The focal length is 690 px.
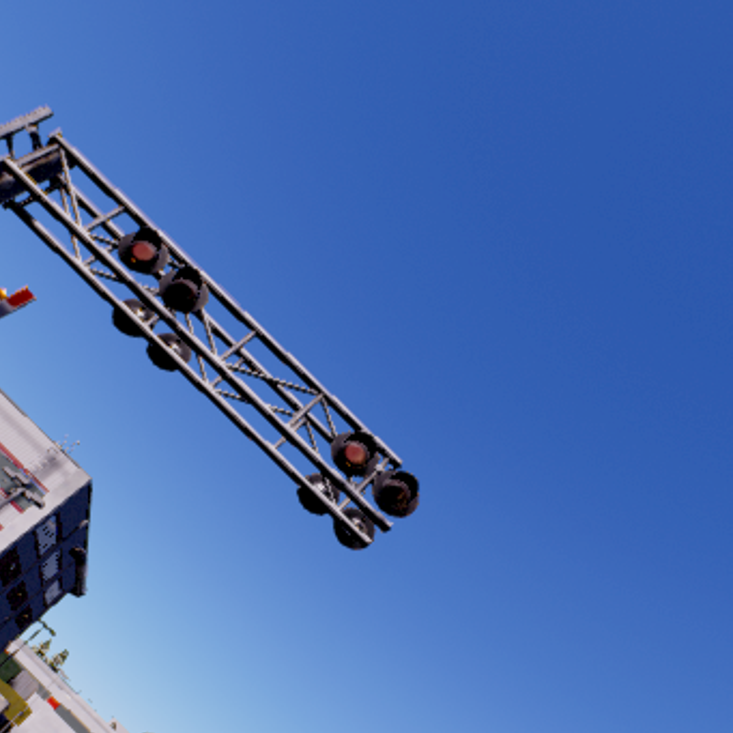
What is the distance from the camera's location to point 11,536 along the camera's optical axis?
1437 inches

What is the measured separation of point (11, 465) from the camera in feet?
128

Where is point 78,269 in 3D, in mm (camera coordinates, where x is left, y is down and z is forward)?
(4487, -1393, 10738)

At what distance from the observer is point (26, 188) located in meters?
10.2

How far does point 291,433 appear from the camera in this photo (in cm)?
975

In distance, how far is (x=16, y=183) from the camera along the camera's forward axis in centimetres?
1057

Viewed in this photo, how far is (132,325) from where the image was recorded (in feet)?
34.9

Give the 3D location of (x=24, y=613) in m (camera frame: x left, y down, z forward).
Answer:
(27.76, 20.10, 51.29)

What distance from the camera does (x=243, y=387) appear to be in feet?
32.3

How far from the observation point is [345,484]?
31.6 feet

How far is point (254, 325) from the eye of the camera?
10.5 metres

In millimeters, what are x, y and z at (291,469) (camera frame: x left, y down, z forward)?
(1182, 1645, 10315)
